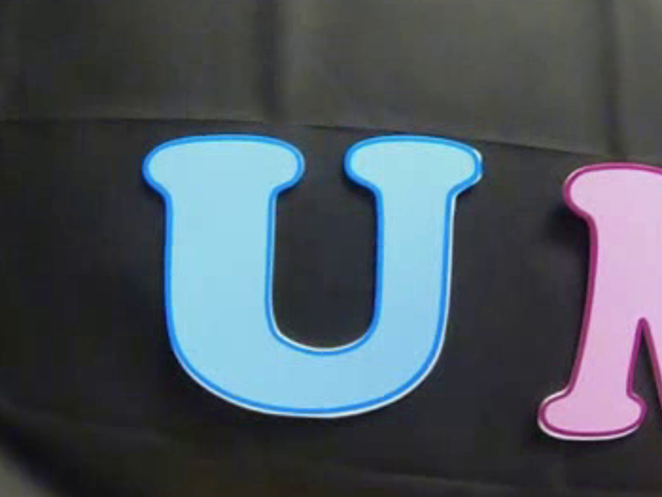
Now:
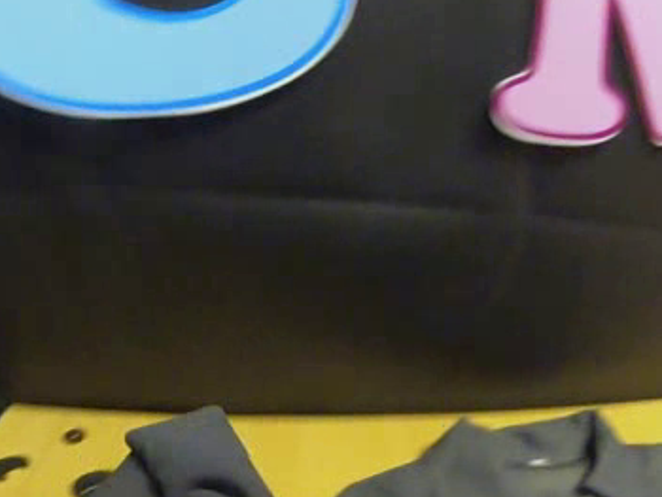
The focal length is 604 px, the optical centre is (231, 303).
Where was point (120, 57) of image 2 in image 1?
[283, 375]
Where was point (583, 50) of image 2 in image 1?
[614, 367]
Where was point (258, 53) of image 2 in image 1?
[374, 381]
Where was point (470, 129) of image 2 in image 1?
[520, 430]
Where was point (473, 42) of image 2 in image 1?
[529, 364]
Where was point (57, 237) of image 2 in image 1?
[227, 475]
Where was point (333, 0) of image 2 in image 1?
[428, 346]
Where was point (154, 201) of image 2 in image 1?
[296, 462]
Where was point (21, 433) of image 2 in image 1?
out of view
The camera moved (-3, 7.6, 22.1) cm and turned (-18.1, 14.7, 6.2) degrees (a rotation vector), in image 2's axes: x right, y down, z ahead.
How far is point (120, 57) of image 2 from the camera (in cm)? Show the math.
In image 1: (283, 375)
Lens distortion: too large to triangulate
Depth: about 37.5 cm
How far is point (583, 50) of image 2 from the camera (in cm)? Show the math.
In image 1: (614, 367)
Lens distortion: too large to triangulate
Depth: about 35.9 cm
